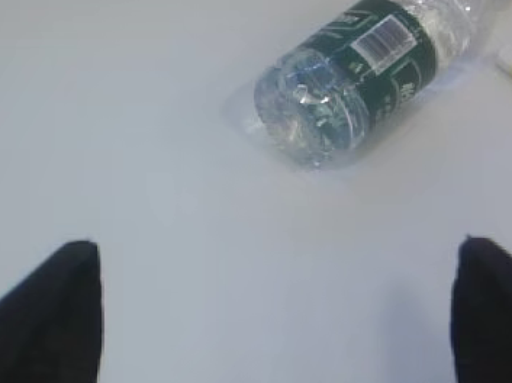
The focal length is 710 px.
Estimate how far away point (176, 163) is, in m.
0.38
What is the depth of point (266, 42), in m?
0.43
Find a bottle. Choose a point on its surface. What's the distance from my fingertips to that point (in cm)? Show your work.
Where the fingertips would meet: pixel (276, 290), depth ≈ 12.0 cm
Bottle: pixel (357, 68), depth ≈ 34.8 cm
Ahead = object depth - fingertip depth = 34.8 - 12.0 = 22.8 cm
Right of the fingertips ≈ 4.4 cm
Down from the fingertips ≈ -4.8 cm
Total distance = √(ahead² + right² + down²) = √(22.8² + 4.4² + (-4.8)²) = 23.7 cm
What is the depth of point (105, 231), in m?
0.36
